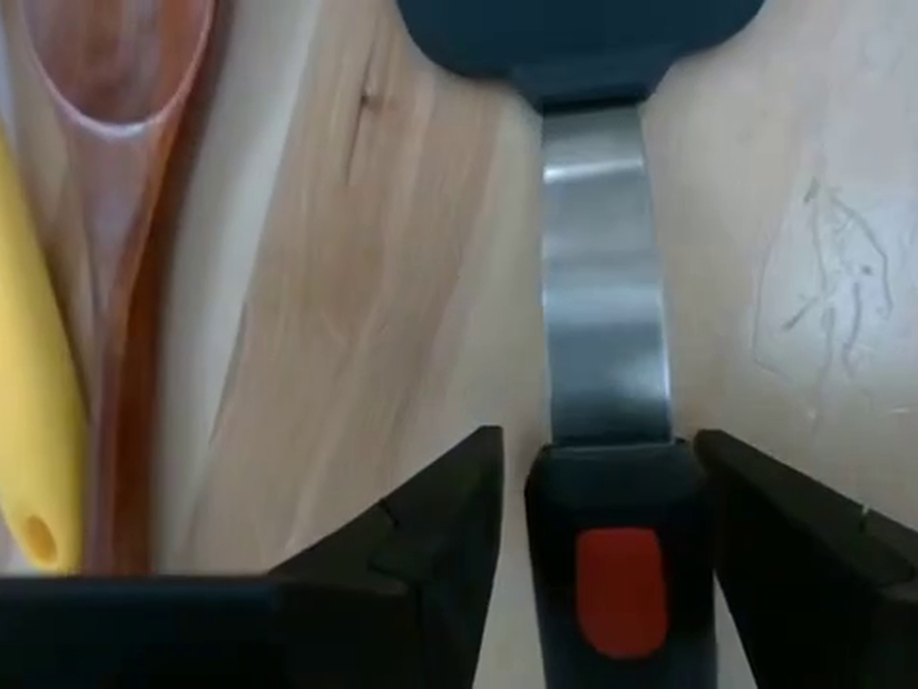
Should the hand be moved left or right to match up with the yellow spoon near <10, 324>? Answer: left
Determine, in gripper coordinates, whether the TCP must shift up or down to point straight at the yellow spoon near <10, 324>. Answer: up
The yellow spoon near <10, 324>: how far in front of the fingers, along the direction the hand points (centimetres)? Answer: 1.0
